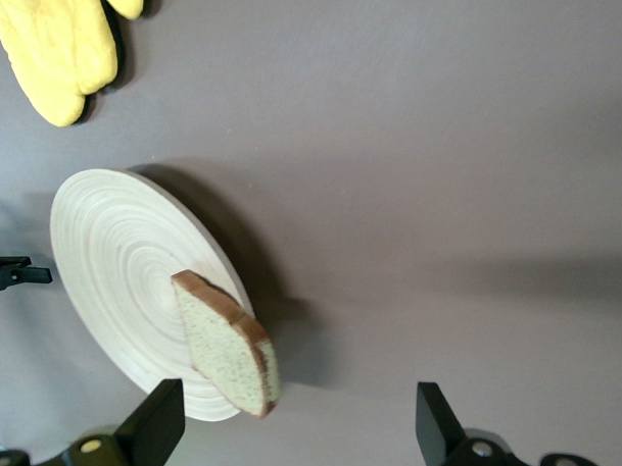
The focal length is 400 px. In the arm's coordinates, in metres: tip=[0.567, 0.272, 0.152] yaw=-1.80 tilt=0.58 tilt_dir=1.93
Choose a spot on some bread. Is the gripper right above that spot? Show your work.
Bread: pixel (232, 352)
Spot straight below the gripper: (412, 251)
Offset right in the picture ≈ -0.131 m
Offset up in the picture ≈ -0.098 m
Picture right, in the arm's axes = (cos(yaw), sin(yaw)) = (cos(-1.80), sin(-1.80)) = (-0.227, -0.974)
Picture up, in the arm's axes = (-sin(yaw), cos(yaw)) = (0.974, -0.227)
Move = offset right × picture right + offset up × picture up = -0.131 × (-0.227, -0.974) + (-0.098) × (0.974, -0.227) = (-0.066, 0.150) m
New position = tip + move = (0.567, 0.272) + (-0.066, 0.150) = (0.501, 0.422) m
Length of the move = √((-0.066)² + 0.150²) = 0.164 m
Lined up (within 0.02 m)? 0.164 ≥ 0.02, so no
